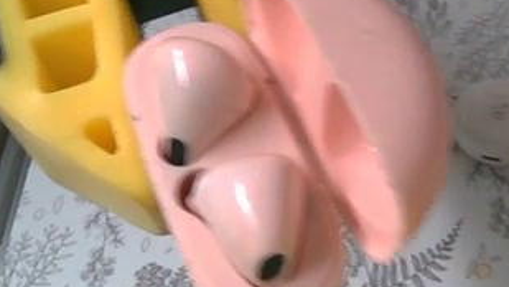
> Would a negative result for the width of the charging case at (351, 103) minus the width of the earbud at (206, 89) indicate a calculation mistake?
yes
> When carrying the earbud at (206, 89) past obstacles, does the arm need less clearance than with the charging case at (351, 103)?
yes
